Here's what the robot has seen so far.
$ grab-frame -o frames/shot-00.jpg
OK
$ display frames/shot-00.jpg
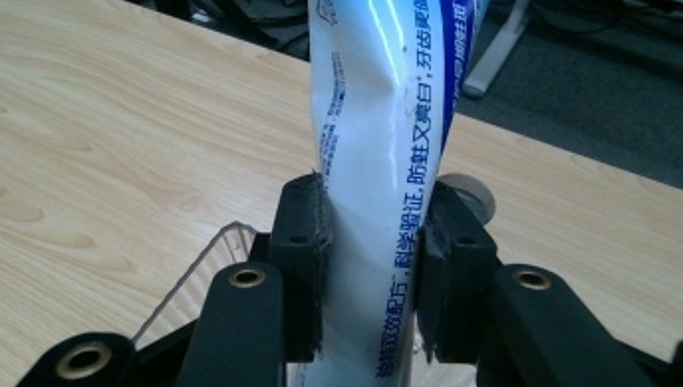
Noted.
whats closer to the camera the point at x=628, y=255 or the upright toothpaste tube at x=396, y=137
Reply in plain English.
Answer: The upright toothpaste tube at x=396, y=137 sits closer.
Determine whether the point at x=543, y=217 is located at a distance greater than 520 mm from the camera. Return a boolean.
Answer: False
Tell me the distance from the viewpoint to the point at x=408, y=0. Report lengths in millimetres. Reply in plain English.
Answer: That's 77 mm.
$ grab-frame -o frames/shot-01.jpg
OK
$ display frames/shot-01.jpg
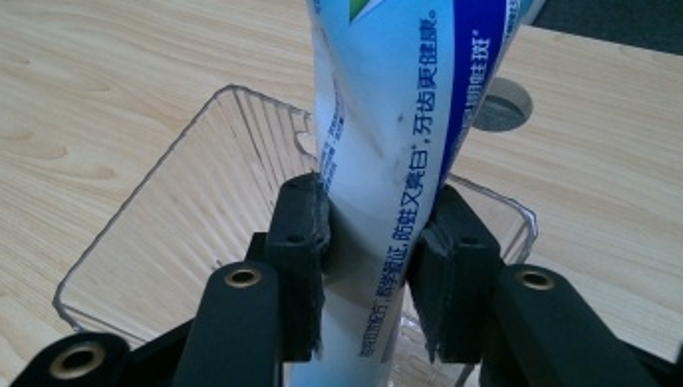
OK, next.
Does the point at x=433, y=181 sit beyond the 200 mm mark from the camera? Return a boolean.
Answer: False
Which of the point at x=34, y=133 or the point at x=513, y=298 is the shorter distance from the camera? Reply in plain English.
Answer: It's the point at x=513, y=298.
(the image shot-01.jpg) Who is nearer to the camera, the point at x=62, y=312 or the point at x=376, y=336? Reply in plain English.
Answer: Pretty sure it's the point at x=376, y=336.
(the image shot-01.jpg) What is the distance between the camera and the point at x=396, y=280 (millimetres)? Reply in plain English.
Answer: Estimated at 88 mm.
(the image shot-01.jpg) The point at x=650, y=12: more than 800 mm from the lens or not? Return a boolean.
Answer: True
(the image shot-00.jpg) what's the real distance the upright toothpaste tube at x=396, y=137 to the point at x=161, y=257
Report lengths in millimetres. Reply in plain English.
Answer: Best guess: 245 mm.
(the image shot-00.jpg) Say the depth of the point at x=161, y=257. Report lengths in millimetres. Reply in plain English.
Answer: Roughly 281 mm.
